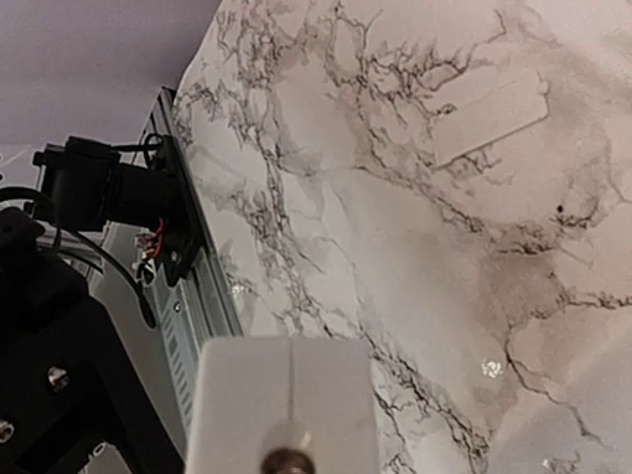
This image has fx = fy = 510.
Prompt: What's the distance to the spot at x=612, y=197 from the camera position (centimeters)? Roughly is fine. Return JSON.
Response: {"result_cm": 17}

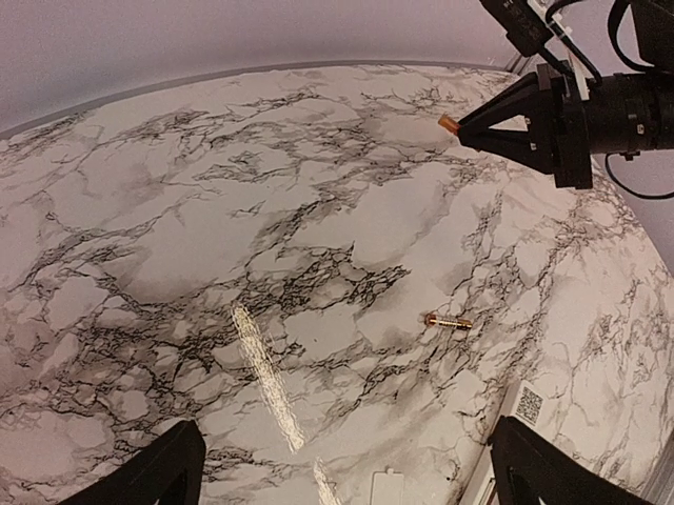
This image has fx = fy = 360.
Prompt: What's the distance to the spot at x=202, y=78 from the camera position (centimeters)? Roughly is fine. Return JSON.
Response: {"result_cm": 38}

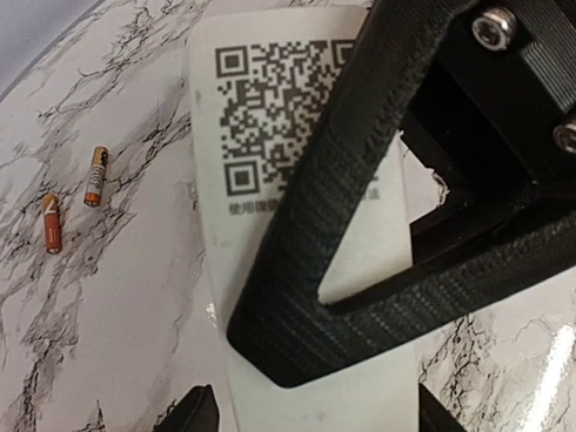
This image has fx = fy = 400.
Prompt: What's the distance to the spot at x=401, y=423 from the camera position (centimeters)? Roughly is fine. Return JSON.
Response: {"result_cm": 7}

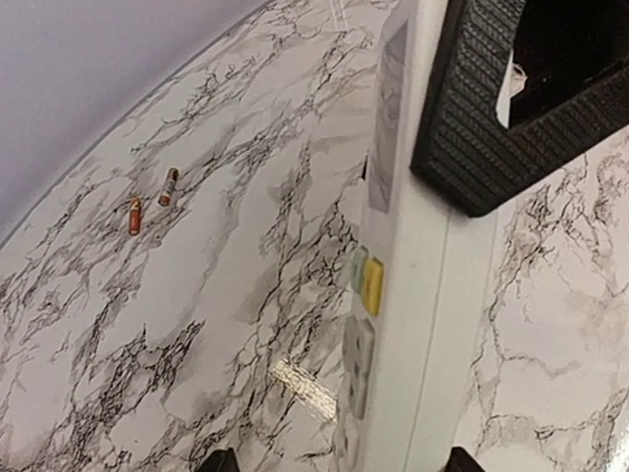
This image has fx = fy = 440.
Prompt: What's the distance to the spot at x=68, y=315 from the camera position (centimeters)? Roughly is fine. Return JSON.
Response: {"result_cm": 38}

